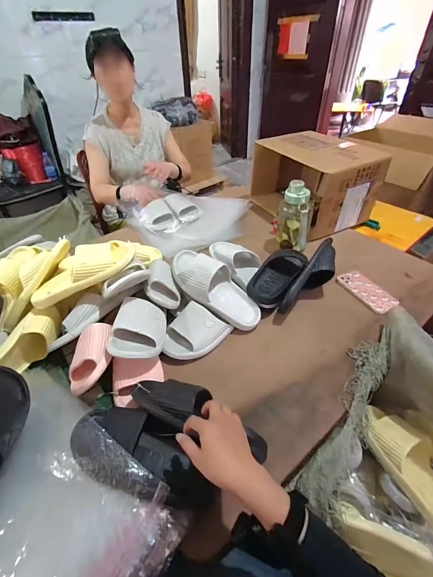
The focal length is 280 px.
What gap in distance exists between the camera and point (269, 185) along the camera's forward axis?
3.672ft

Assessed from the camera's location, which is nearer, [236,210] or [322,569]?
[322,569]

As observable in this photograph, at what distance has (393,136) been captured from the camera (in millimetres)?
1857

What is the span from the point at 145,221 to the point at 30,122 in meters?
1.460

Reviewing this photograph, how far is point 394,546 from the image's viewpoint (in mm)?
465

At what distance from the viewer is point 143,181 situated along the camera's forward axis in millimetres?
1241

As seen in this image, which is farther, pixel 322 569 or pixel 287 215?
pixel 287 215

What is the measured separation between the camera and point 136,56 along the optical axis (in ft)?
6.853

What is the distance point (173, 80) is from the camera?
2.222 meters

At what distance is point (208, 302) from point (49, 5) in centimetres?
228.3

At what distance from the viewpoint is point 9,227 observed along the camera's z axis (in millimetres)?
1204

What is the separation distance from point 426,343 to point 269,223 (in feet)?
2.044

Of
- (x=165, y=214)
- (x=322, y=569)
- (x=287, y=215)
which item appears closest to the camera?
(x=322, y=569)

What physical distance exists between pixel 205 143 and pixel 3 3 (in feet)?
4.655

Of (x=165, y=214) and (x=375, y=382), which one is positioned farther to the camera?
(x=165, y=214)

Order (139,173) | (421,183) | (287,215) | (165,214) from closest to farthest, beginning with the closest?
(287,215)
(165,214)
(139,173)
(421,183)

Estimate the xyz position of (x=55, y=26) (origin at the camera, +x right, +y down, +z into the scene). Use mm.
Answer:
(-1015, -1653, 1747)

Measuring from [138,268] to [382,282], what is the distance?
26.88 inches

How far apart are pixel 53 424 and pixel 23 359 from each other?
0.184m

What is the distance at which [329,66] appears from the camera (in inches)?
86.22

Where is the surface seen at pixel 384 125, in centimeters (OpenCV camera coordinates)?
(113.6, -110.2, 187.5)

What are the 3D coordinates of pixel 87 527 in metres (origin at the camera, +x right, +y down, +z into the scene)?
(-0.186, 0.344, 0.400)

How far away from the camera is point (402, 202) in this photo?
5.373ft
